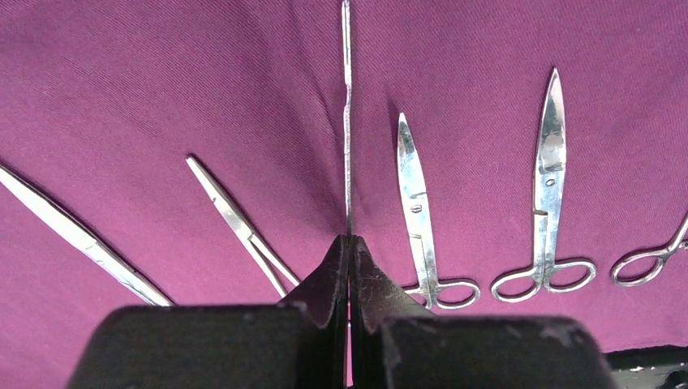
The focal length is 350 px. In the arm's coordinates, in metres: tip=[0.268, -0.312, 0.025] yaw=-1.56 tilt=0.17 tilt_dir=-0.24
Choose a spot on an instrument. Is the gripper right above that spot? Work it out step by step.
Instrument: pixel (550, 158)
Spot straight below the gripper: (349, 229)
Offset right in the picture ≈ 0.074 m
Offset up in the picture ≈ 0.037 m
Picture right, in the arm's axes = (cos(yaw), sin(yaw)) = (cos(-1.56), sin(-1.56)) = (0.011, -1.000)
Picture up, in the arm's axes = (-sin(yaw), cos(yaw)) = (1.000, 0.011)
Move = offset right × picture right + offset up × picture up = 0.074 × (0.011, -1.000) + 0.037 × (1.000, 0.011) = (0.038, -0.074) m
New position = tip + move = (0.268, -0.312) + (0.038, -0.074) = (0.306, -0.386) m
Distance to move = √(0.038² + (-0.074)²) = 0.083 m
Lined up (within 0.02 m)? 0.083 ≥ 0.02, so no
